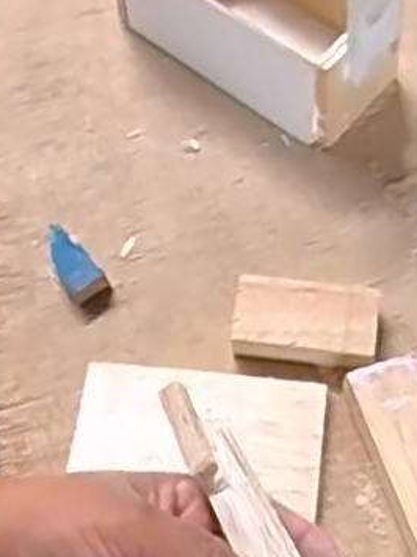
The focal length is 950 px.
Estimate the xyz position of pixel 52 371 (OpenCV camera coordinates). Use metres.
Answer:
(-0.080, 0.048, 0.497)

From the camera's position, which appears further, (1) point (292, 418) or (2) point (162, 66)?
(2) point (162, 66)

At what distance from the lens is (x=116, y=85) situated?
0.592 metres

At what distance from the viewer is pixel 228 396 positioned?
472mm

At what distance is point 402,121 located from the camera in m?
0.561

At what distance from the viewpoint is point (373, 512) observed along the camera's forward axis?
44.7cm

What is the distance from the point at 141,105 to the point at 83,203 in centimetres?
7.7

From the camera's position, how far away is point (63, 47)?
60.4cm

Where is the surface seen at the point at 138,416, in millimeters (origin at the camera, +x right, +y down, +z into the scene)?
(-34, 69, 472)

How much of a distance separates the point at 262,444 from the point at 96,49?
282 mm

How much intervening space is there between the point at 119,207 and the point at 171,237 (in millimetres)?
35

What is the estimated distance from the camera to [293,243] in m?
0.525

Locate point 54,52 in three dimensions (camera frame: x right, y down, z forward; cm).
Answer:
(-9.3, -13.6, 60.1)

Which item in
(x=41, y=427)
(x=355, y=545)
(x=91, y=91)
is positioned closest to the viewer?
(x=355, y=545)

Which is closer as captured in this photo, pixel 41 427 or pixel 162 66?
pixel 41 427

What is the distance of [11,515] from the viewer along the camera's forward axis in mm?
354

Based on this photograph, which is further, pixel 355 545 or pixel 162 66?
pixel 162 66

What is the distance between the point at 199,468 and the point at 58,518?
0.057 m

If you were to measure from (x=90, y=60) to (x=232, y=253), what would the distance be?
0.165 metres

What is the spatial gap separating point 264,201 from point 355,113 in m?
0.079

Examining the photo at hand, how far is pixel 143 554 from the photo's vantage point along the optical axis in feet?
1.118

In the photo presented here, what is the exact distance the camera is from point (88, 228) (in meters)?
0.538

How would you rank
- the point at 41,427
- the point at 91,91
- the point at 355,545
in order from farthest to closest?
the point at 91,91 → the point at 41,427 → the point at 355,545
